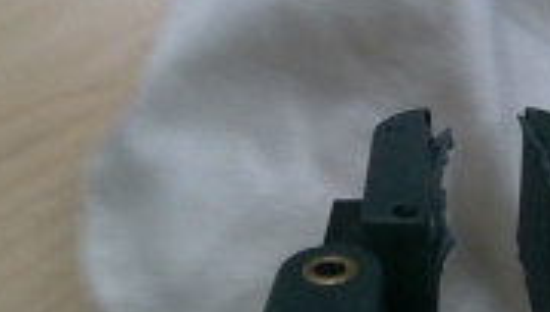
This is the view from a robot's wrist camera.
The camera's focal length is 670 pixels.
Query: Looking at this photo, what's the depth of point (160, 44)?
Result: Approx. 23.0 cm
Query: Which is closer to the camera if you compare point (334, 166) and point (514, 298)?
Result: Point (514, 298)
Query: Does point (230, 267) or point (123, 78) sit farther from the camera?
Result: Point (123, 78)
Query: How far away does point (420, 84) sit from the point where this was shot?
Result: Approx. 17.1 cm
